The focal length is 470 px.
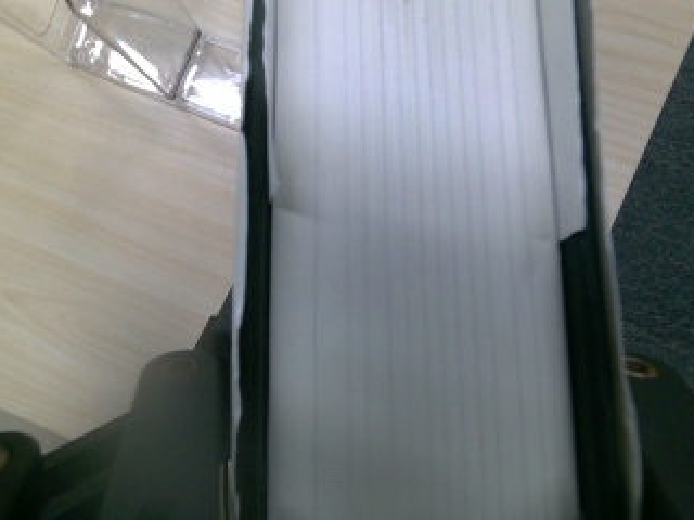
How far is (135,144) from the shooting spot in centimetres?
29.2

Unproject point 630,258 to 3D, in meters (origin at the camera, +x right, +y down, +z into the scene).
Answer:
(0.546, -0.002, 0.922)

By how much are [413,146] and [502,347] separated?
31 millimetres

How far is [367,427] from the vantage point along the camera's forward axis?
6.3 cm

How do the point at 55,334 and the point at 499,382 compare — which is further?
the point at 55,334

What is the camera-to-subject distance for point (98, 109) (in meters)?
0.292

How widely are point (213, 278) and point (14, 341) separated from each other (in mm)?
139

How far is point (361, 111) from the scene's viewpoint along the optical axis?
6.8 cm

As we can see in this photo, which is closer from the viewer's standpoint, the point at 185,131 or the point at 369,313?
the point at 369,313

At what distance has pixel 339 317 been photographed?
0.214ft

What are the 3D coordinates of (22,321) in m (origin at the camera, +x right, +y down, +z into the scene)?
(-0.210, 0.040, 0.298)

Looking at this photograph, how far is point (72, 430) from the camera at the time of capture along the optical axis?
29.8cm

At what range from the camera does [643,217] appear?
91.7 centimetres

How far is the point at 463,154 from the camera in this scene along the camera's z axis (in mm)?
67

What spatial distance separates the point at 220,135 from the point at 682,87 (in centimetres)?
97.7

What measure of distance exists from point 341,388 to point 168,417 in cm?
2.5

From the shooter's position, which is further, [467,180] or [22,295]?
[22,295]
